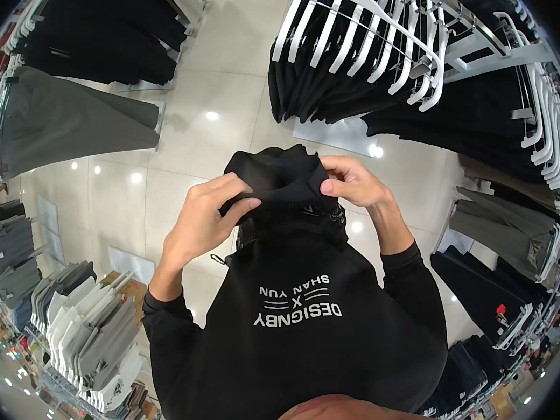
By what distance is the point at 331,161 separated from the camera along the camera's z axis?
0.921 feet

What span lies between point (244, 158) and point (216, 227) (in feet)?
0.49

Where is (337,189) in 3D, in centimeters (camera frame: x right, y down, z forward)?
(7.3, -2.7, 26.7)

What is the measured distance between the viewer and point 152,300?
319mm

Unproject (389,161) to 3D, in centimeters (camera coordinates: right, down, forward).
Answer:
(83.5, -36.9, 145.0)

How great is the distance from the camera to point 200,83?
1.31 metres

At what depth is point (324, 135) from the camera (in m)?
1.38

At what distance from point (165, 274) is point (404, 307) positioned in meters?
0.36

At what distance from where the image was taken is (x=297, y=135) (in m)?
1.38

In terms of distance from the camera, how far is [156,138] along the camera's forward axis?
1153 millimetres

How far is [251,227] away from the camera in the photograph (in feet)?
1.73

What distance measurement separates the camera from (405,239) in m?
0.36

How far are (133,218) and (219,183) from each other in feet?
5.67

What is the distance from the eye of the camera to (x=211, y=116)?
137.2 cm

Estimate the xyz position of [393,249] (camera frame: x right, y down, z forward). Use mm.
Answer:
(228, 77, 380)

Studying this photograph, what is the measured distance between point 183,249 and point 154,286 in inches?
5.02

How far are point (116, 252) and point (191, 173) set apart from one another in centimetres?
114.3
